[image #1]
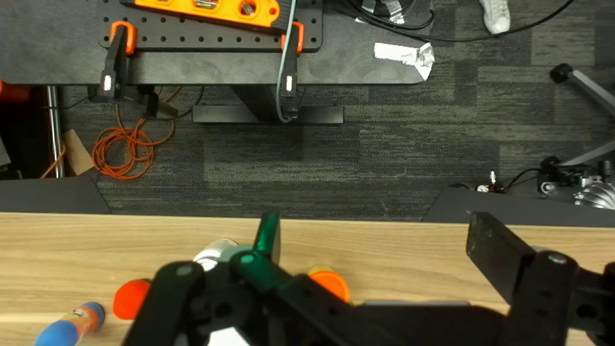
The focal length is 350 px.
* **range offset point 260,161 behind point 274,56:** 99 cm.
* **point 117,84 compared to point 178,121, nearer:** Point 117,84.
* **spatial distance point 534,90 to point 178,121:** 152 cm.
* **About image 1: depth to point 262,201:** 149 cm.
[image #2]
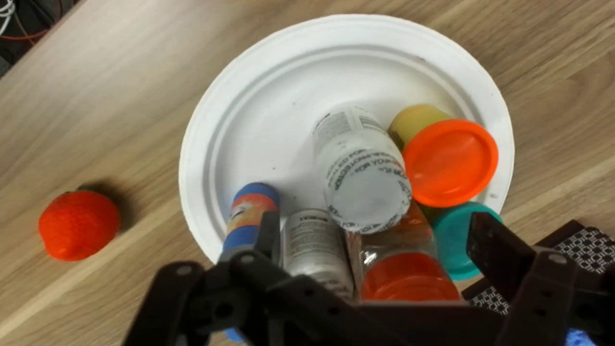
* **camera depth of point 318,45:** 19 cm.
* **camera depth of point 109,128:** 23 cm.
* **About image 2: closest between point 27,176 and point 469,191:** Point 469,191.
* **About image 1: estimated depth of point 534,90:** 151 cm.
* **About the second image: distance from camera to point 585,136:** 25 cm.
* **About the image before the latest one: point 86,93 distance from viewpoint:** 148 cm.
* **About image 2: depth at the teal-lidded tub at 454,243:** 21 cm.
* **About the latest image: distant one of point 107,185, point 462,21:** Point 107,185.
